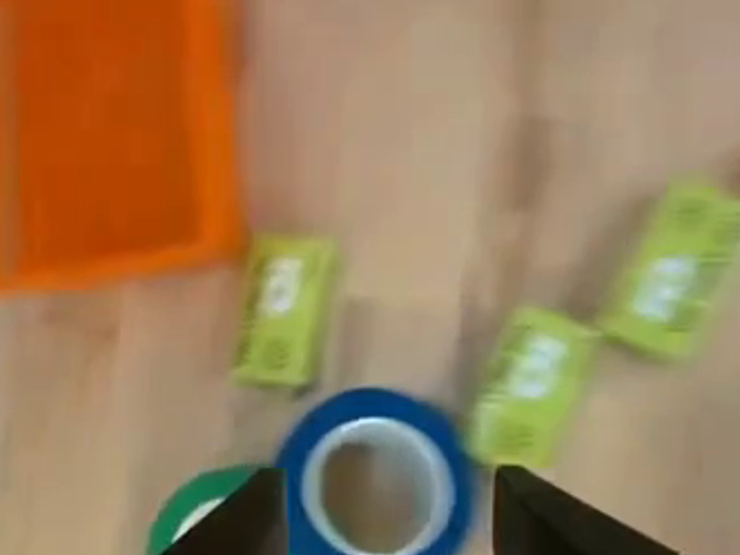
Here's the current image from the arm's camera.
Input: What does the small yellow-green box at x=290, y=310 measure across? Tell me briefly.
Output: Best guess: 2.9cm.
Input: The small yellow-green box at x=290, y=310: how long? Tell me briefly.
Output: 5.2cm, roughly.
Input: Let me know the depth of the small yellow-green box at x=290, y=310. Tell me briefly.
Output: Its depth is about 24.7cm.
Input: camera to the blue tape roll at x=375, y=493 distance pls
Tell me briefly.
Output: It's about 24.9cm away.
